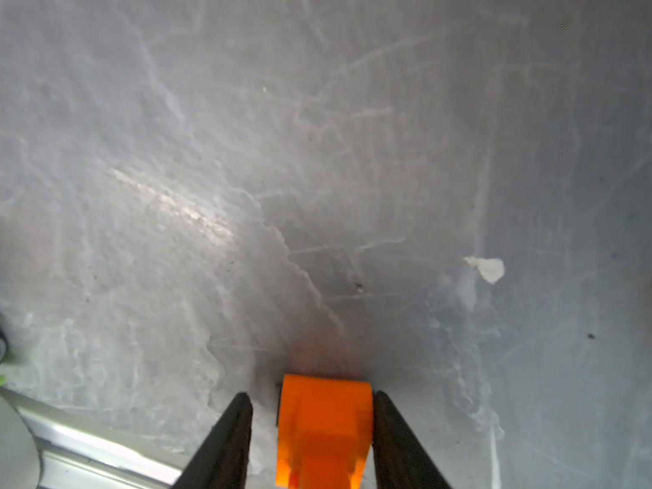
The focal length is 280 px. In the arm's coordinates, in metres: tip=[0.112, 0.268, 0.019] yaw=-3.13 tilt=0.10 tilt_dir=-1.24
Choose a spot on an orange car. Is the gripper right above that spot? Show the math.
Orange car: pixel (325, 420)
Going straight down, the gripper lands at: (307, 407)
Offset right in the picture ≈ 0.006 m
Offset up in the picture ≈ 0.005 m, ignoring height (the point only appears below the landing spot because of the viewpoint)
Picture right, in the arm's axes = (cos(yaw), sin(yaw)) = (cos(-3.13), sin(-3.13)) = (-1.000, -0.012)
Picture up, in the arm's axes = (-sin(yaw), cos(yaw)) = (0.012, -1.000)
Move = offset right × picture right + offset up × picture up = 0.006 × (-1.000, -0.012) + 0.005 × (0.012, -1.000) = (-0.006, -0.005) m
Goal = tip + move = (0.112, 0.268) + (-0.006, -0.005) = (0.106, 0.263) m
Length of the move = √((-0.006)² + (-0.005)²) = 0.008 m
Lined up (within 0.02 m)? 0.008 < 0.02, so yes
